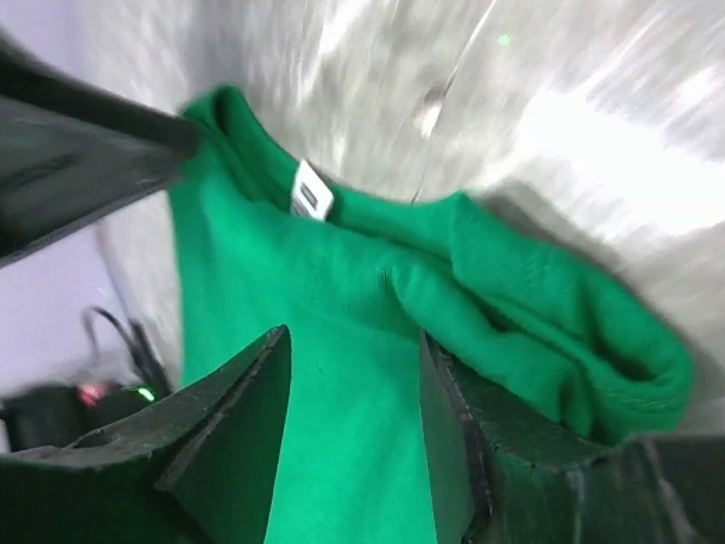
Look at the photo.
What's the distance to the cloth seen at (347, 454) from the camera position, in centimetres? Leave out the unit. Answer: 18.2
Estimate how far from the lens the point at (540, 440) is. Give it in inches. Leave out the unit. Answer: 2.9
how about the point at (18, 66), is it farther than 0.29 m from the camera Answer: Nope.
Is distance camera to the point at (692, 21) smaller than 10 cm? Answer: Yep.
